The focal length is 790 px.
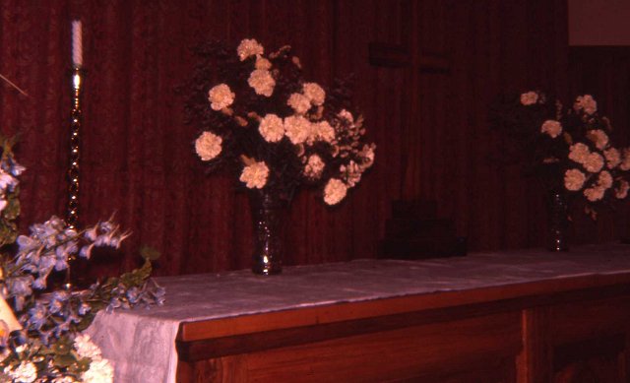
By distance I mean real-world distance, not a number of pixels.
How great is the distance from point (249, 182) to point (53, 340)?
3.23 feet

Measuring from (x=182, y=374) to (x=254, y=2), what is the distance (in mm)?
1600

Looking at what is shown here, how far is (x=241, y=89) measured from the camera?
9.00 feet

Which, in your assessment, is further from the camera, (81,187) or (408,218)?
(408,218)

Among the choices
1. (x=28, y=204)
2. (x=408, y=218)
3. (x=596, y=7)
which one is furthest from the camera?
(x=596, y=7)

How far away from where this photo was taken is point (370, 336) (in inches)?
79.5

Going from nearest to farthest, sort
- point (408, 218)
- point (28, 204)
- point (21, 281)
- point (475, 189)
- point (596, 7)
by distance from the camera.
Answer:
point (21, 281) → point (28, 204) → point (408, 218) → point (475, 189) → point (596, 7)

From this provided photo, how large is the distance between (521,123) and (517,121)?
0.02 meters

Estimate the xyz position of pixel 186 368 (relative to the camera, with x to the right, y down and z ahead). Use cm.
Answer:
(-27, 37, 164)

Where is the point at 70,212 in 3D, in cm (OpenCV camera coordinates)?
(-63, 5, 203)

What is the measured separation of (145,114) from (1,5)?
0.54 metres

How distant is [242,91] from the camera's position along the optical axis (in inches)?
108

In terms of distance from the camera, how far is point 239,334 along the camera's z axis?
66.9 inches

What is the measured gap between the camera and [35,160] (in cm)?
231

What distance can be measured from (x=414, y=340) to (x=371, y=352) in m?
0.17

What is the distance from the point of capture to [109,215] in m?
2.47

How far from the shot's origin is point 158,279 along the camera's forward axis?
8.02ft

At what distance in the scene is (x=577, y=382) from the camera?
2.68m

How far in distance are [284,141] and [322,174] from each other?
190 millimetres

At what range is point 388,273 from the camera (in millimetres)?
2598

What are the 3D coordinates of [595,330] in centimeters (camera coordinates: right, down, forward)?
(97, 48, 274)

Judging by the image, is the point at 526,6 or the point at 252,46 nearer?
the point at 252,46

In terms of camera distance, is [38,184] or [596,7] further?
[596,7]
